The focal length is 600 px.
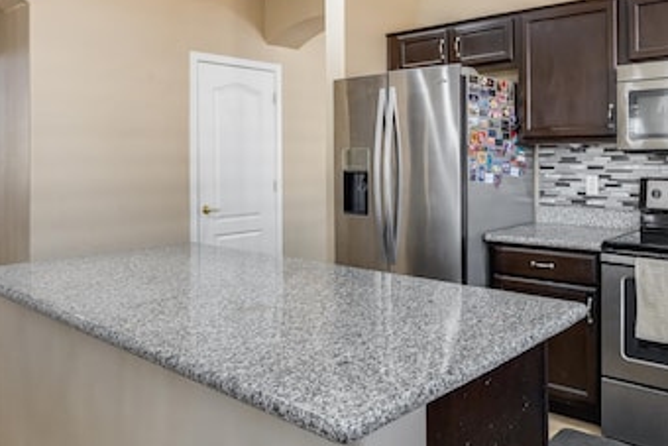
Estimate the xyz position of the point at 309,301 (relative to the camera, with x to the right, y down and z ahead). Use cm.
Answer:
(-6, 21, 167)

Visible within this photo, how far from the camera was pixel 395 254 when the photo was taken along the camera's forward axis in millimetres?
3242

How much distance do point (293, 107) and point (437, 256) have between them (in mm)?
2499

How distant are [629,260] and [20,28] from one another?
3.66m

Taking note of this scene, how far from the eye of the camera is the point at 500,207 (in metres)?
3.16

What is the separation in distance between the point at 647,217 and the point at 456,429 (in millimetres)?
2168

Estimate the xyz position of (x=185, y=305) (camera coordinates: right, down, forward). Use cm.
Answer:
(-37, 21, 166)

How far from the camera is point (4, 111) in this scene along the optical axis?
410cm

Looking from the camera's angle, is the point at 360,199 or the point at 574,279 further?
the point at 360,199

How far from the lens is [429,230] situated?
3.09 m

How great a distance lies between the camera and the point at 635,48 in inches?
105

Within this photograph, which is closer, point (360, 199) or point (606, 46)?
point (606, 46)

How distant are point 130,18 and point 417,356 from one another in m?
3.66

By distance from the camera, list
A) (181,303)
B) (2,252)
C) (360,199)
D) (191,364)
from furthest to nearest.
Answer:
(2,252)
(360,199)
(181,303)
(191,364)

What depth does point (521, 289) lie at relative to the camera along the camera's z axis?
9.70ft

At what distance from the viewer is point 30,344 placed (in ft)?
6.79

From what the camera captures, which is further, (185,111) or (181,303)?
(185,111)

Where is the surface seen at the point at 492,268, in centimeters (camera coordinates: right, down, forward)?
(84, 24, 308)

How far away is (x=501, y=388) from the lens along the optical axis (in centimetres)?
136

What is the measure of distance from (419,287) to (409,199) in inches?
55.8

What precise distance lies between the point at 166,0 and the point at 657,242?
11.6 ft

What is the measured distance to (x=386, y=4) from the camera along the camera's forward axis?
376 cm

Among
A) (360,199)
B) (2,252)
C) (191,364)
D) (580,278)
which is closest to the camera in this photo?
(191,364)
